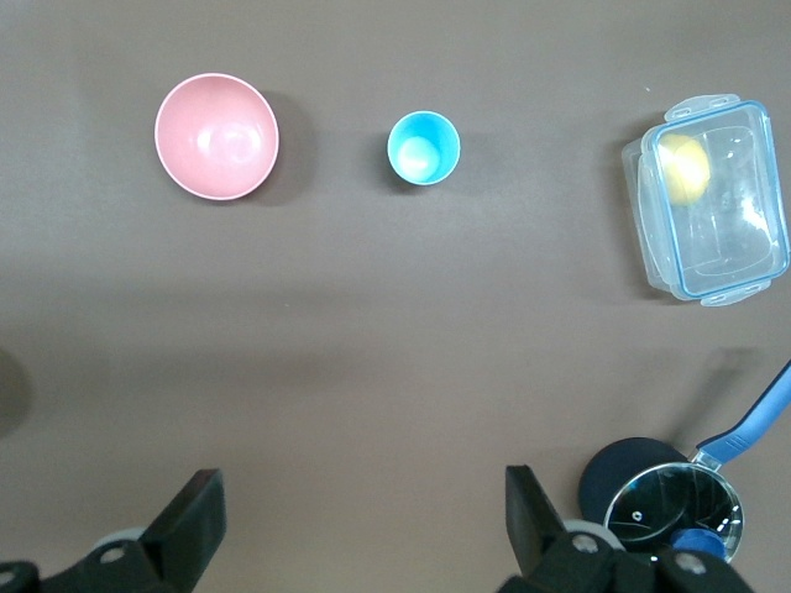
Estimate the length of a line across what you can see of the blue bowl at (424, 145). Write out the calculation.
Physical span ≈ 8.1 cm
Opposite edges: (424, 111), (424, 184)
Span in the image = 184 − 111 = 73 px
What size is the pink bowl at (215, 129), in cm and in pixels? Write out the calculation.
Physical span ≈ 13.5 cm
Opposite edges: (173, 179), (259, 94)
Span in the image = √((259 − 173)² + (179 − 94)²) = 121 px
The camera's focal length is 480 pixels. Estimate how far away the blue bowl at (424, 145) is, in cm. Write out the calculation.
Distance = focal length × physical span ÷ span in the image = 480 × 8.1 ÷ 73 = 53.3 cm
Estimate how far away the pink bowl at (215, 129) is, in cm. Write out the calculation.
Distance = focal length × physical span ÷ span in the image = 480 × 13.5 ÷ 121 = 53.6 cm
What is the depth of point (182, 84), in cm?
51.1
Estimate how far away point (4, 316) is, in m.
0.59
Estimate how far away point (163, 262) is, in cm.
58.8
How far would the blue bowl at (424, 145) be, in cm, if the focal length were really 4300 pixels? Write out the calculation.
Distance = focal length × physical span ÷ span in the image = 4300 × 8.1 ÷ 73 = 477.1 cm
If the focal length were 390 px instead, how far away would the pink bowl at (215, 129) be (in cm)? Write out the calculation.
Distance = focal length × physical span ÷ span in the image = 390 × 13.5 ÷ 121 = 43.5 cm
